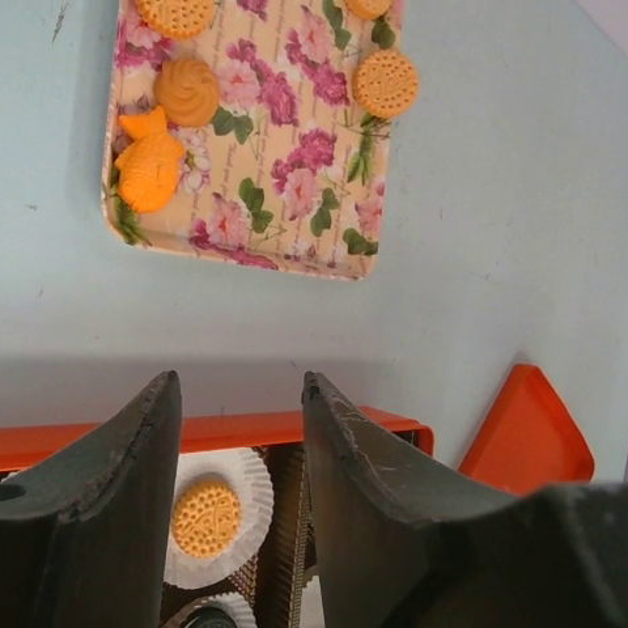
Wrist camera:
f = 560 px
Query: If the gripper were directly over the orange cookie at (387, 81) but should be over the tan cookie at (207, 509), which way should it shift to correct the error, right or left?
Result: Left
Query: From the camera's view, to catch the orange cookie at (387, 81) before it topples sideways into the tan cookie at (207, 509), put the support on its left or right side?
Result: Left
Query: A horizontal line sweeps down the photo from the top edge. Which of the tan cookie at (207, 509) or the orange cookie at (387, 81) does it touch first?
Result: The orange cookie
